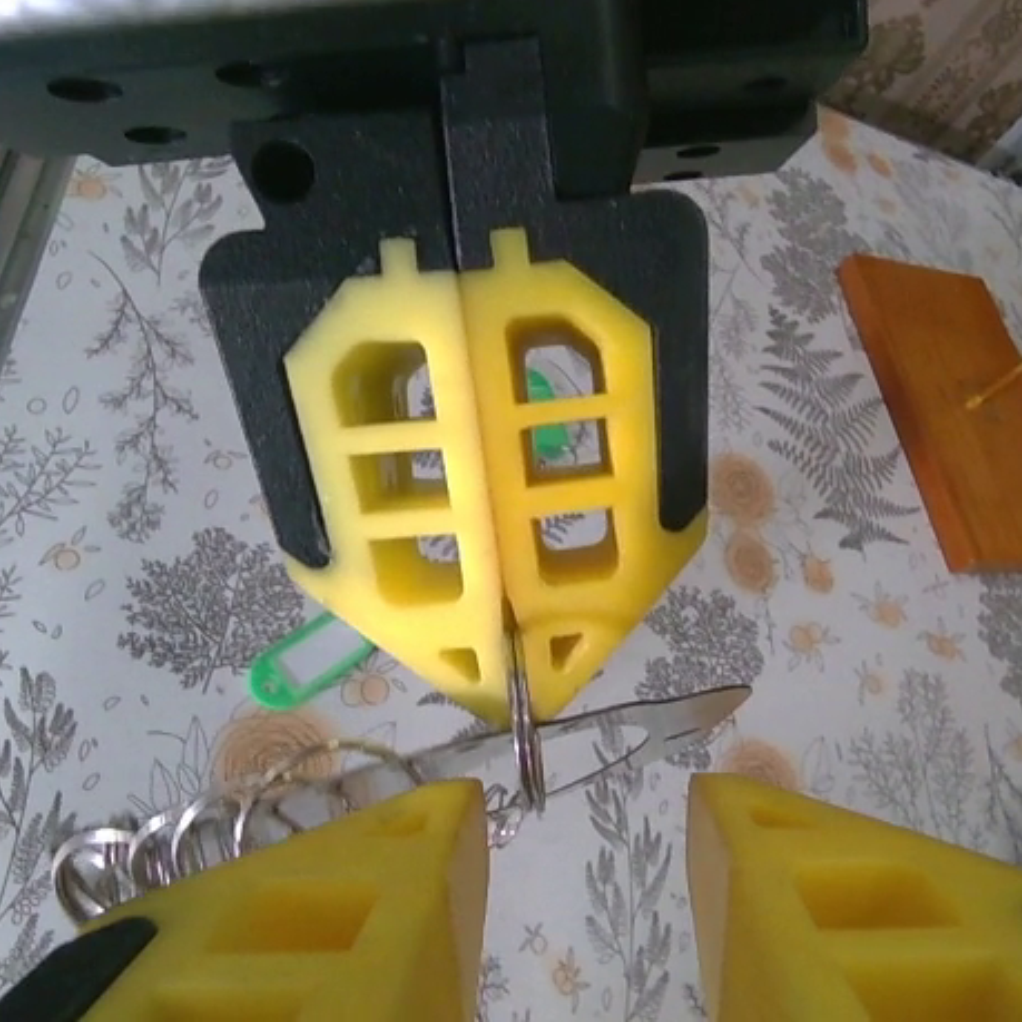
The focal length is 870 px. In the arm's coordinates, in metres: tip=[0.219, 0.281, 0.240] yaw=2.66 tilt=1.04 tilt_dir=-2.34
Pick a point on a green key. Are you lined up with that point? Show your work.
Green key: pixel (306, 669)
Where the gripper would land, going straight down: (278, 940)
Offset right in the picture ~ -0.004 m
Offset up in the picture ~ 0.087 m
Picture right, in the arm's axes = (cos(yaw), sin(yaw)) = (cos(2.66), sin(2.66)) = (-0.886, 0.463)
Picture up, in the arm's axes = (-sin(yaw), cos(yaw)) = (-0.463, -0.886)
Move = offset right * picture right + offset up * picture up = -0.004 * (-0.886, 0.463) + 0.087 * (-0.463, -0.886) = (-0.037, -0.079) m
Target = tip + move = (0.219, 0.281) + (-0.037, -0.079) = (0.182, 0.202) m
Distance to move = sqrt((-0.037)**2 + (-0.079)**2) = 0.087 m
Lined up (within 0.02 m)? 0.087 >= 0.02, so no
